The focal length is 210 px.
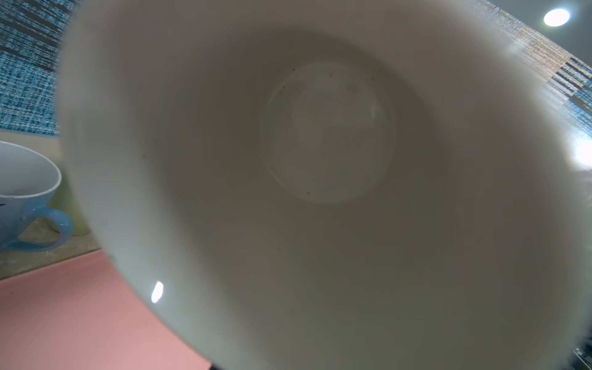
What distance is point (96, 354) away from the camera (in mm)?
231

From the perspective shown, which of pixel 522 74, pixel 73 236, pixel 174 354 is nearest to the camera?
pixel 522 74

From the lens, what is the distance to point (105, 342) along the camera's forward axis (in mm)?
243

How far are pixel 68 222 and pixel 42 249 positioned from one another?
4.1cm

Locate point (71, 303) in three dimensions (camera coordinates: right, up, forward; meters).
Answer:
(-0.254, -0.140, 0.247)

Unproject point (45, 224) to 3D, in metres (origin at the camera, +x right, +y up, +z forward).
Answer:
(-0.335, -0.061, 0.291)

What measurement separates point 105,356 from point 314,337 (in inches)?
12.12

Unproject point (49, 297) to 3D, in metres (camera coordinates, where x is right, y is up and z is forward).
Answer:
(-0.270, -0.129, 0.238)

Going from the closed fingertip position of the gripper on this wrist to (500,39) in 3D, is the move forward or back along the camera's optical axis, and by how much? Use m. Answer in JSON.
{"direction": "back", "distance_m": 0.035}

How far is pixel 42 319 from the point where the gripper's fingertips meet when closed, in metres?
0.302

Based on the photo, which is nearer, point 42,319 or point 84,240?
point 42,319

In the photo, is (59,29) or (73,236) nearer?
(73,236)

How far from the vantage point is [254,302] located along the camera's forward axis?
0.068 metres

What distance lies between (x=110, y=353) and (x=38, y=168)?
22.0 cm

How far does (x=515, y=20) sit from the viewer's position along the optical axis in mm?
568

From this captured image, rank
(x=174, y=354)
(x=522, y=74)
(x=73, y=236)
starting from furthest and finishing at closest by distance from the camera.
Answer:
(x=73, y=236), (x=174, y=354), (x=522, y=74)

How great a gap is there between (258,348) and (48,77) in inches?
22.96

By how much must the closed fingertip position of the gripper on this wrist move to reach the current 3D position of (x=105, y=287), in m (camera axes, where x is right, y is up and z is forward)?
(-0.242, -0.089, 0.189)

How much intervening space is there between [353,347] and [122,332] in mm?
328

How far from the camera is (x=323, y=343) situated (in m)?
0.067

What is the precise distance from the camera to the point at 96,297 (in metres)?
0.268

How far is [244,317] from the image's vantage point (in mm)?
63

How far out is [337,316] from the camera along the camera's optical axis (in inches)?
2.62

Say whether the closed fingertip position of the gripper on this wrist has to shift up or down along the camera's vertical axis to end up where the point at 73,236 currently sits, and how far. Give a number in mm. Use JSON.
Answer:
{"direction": "down", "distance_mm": 30}

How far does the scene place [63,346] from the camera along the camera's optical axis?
0.714ft

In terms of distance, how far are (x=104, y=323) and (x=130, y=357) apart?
2.00 inches

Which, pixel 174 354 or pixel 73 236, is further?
pixel 73 236
